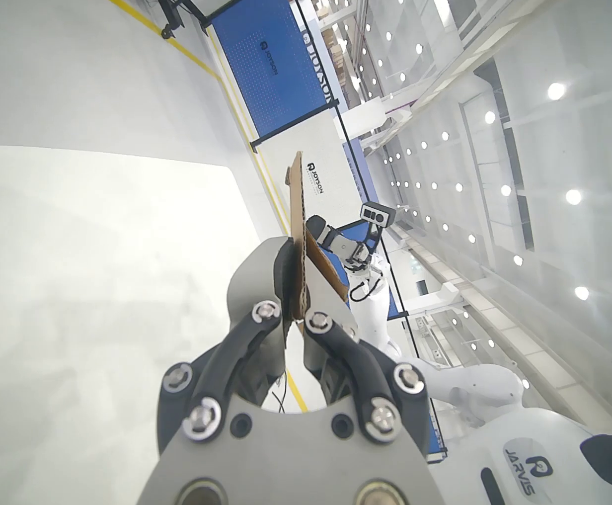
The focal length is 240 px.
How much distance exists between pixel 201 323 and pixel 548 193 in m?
5.41

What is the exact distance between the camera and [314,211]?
3.16 meters

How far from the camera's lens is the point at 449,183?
6039mm

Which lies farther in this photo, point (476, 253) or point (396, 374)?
point (476, 253)

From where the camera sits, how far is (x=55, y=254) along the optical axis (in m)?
0.23

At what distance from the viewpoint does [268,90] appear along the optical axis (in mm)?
2845

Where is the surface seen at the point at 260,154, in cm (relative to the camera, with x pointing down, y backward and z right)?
(-128.6, -310.6, -60.2)

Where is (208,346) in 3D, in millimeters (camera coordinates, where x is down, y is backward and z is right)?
(174, -424, -179)

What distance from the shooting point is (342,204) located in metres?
3.05

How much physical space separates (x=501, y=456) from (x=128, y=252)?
655mm

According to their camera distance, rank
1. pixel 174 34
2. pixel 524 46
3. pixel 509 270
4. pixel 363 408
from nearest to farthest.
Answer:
pixel 363 408 → pixel 174 34 → pixel 524 46 → pixel 509 270

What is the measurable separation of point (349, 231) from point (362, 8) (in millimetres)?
4574

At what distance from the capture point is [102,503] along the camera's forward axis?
19.2cm

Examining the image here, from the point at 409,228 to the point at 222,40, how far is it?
22.133 ft

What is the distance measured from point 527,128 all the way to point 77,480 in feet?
18.72

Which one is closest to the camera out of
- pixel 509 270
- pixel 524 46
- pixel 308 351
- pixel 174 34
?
pixel 308 351

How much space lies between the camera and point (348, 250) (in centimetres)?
48.3

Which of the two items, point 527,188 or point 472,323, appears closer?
point 527,188

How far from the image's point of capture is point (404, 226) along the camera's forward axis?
25.300ft

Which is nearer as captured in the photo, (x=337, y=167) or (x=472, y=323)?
(x=337, y=167)

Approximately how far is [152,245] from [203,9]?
145.29 inches

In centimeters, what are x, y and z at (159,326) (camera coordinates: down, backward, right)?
(11.1, -33.9, -21.9)

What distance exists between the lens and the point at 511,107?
393.3cm
